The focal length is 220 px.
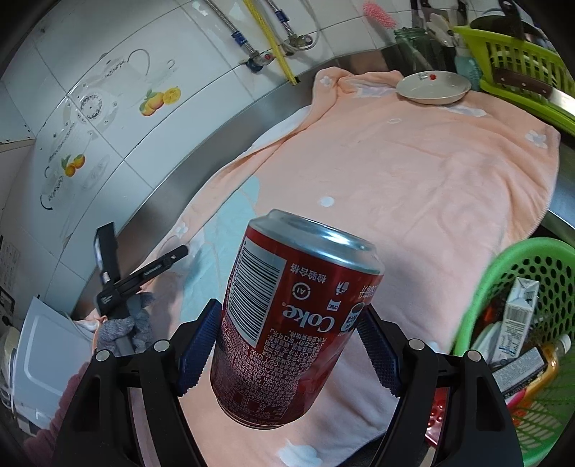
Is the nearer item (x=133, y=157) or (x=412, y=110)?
(x=412, y=110)

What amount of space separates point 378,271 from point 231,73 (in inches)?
21.65

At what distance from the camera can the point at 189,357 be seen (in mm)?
73

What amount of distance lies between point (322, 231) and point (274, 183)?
0.33 meters

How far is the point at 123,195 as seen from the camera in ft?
1.31

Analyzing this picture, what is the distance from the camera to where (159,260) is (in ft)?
0.89

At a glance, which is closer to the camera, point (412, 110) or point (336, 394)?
point (336, 394)

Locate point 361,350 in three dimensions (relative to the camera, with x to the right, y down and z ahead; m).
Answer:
(0.064, 0.091, 0.166)

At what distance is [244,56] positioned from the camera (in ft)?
1.27

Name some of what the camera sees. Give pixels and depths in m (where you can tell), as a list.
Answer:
- red Coke can (295, 316): 0.079 m
- lime dish rack (521, 65)
- green perforated basket (539, 277)
- small white dish (433, 86): 0.320 m
- towel (413, 172): 0.243 m

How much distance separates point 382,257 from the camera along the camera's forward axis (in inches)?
8.13

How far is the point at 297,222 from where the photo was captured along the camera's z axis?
0.09 m

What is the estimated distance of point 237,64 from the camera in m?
0.39

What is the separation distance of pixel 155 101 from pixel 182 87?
69mm

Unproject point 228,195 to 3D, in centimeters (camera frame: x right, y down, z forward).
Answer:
(-12.4, -10.1, 44.8)

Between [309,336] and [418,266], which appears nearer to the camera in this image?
[309,336]

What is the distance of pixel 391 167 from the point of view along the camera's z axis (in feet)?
0.88

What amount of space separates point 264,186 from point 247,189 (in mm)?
47
